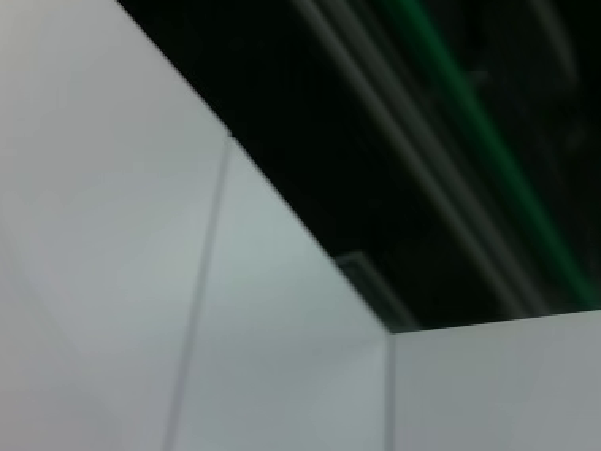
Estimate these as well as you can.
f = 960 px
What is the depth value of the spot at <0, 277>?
I'd say 64.4 cm.
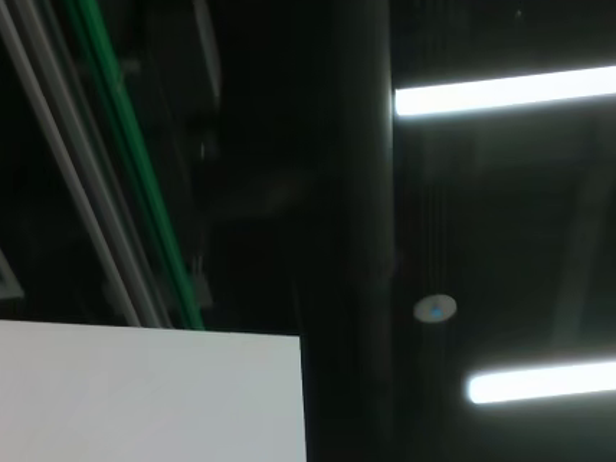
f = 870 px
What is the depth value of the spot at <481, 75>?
I'd say 266.8 cm.
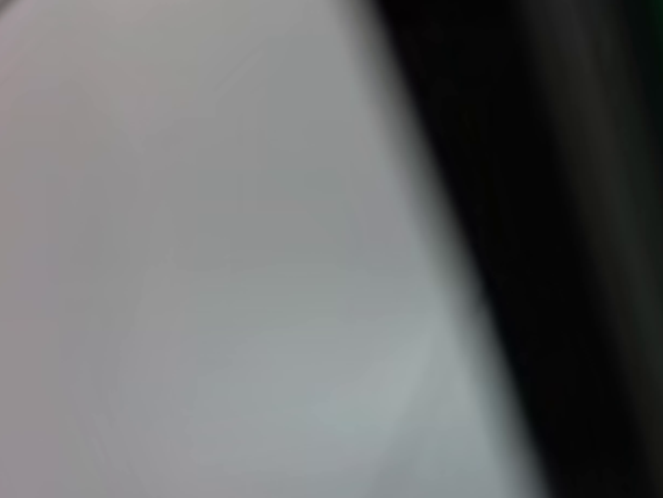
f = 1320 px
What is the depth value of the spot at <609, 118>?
I'd say 204.7 cm.
